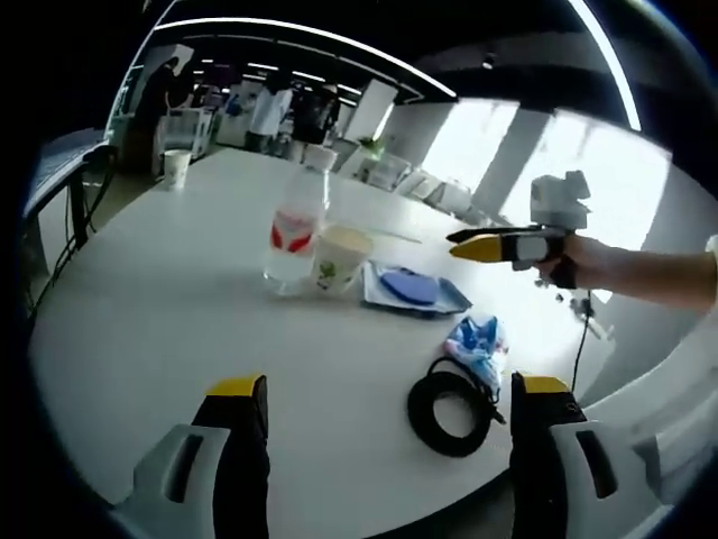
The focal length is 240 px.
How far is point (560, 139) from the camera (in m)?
1.92
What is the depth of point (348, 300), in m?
0.33
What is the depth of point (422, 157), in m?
4.27
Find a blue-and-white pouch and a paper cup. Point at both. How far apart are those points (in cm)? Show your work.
Blue-and-white pouch: at (477, 343), depth ~ 35.1 cm
Paper cup: at (340, 258), depth ~ 27.5 cm
Gap in the image plane ~ 23.8 cm
Depth gap = 35.1 - 27.5 = 7.6 cm
Distance = sqrt(gap in the image plane**2 + depth gap**2) = sqrt(23.8**2 + 7.6**2) = 25.0 cm
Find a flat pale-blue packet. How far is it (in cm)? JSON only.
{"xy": [412, 288], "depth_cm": 40.9}
